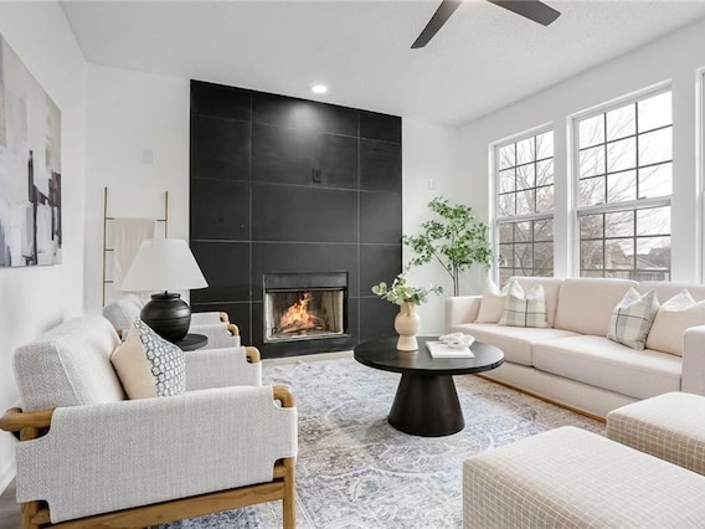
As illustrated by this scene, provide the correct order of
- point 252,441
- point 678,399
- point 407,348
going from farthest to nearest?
point 407,348
point 678,399
point 252,441

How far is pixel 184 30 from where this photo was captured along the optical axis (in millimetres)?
3194

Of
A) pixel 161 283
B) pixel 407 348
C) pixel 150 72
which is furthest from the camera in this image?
pixel 150 72

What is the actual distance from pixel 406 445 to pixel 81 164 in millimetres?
3404

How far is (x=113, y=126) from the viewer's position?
3.83 metres

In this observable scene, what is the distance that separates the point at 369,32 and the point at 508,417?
2961 millimetres

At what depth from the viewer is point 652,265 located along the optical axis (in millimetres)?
3458

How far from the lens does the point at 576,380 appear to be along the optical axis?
9.25ft

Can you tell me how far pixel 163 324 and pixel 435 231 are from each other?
3.49m

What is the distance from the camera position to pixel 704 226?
3.08 m

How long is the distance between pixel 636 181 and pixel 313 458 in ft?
11.4

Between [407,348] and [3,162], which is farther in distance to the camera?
[407,348]

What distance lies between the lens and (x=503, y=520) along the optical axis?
4.01ft

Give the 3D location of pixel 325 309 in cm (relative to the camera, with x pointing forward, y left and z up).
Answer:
(490, 31, -53)

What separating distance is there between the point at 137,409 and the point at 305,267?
3.29 m

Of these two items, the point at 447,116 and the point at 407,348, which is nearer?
the point at 407,348

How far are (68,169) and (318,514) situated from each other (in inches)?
117

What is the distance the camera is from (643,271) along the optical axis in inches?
139

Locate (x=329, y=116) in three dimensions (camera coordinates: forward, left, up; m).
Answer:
(4.68, 0.25, 1.66)

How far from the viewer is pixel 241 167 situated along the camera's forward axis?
14.0ft

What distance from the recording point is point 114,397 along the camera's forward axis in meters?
1.50

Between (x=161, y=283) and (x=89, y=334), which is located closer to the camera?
(x=89, y=334)

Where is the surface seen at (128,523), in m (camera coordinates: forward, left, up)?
(1.31, 0.70, -0.81)
